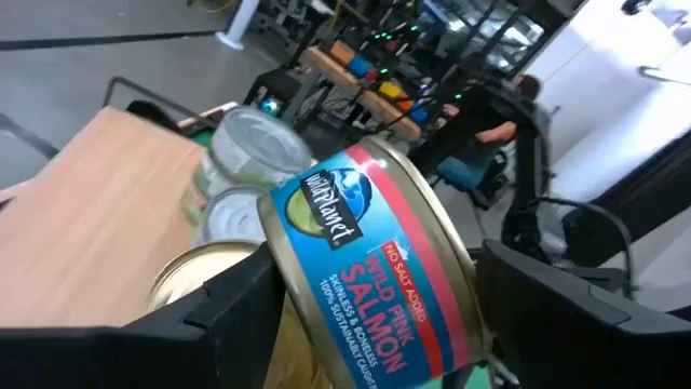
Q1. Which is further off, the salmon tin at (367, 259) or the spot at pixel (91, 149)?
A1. the spot at pixel (91, 149)

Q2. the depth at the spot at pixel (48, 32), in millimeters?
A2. ~1887 millimeters

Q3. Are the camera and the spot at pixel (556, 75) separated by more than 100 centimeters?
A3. yes

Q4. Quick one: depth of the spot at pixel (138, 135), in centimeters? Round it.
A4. ~42 centimeters

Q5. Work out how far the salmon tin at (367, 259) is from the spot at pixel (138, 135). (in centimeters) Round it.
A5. ~43 centimeters

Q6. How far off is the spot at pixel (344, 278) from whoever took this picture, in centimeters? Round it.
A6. ~9 centimeters

